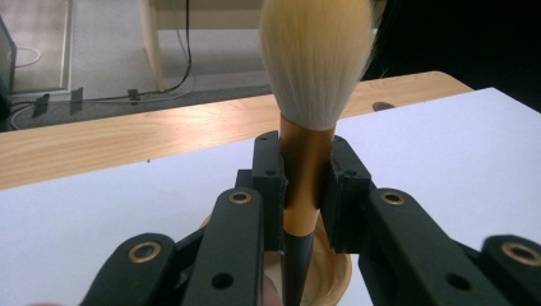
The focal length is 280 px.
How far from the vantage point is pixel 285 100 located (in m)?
0.084

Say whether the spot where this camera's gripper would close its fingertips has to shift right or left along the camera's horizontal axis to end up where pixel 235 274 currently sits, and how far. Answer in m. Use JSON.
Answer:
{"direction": "left", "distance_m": 0.016}

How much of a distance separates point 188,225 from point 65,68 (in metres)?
1.884

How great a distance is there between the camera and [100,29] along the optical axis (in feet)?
6.636

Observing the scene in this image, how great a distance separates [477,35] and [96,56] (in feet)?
6.636

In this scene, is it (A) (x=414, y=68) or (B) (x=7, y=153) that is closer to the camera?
(B) (x=7, y=153)

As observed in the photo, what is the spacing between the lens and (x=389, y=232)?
63 millimetres

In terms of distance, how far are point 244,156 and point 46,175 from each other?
18.5cm

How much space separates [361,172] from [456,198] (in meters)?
0.267

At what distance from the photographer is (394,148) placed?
1.092 feet

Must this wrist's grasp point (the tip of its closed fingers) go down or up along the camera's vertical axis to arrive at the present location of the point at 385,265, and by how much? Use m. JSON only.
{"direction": "down", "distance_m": 0.026}

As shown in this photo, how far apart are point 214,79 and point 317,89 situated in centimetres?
176.1

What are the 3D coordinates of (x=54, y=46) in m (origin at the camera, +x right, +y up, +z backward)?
(-1.388, 0.684, -1.762)

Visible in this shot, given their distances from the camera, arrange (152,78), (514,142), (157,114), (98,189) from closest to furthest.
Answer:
(98,189) < (157,114) < (514,142) < (152,78)

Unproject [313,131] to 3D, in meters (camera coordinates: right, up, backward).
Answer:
(0.013, 0.007, -0.086)

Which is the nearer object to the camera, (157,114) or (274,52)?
(274,52)

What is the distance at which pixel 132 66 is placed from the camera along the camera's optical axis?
1722 millimetres

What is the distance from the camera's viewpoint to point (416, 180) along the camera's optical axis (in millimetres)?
298

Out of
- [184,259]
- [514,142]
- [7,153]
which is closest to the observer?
[184,259]

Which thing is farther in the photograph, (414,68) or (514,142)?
(414,68)

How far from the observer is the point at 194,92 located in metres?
1.621

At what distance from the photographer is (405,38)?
1.304 m

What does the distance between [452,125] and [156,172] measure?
1.283ft

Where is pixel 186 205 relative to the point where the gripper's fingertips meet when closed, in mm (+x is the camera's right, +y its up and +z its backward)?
(-80, -43, -122)

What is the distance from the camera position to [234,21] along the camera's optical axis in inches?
56.91

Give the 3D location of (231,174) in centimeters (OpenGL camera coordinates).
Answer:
(-3.7, -2.0, -26.7)

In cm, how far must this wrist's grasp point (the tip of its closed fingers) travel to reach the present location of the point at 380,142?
25.9
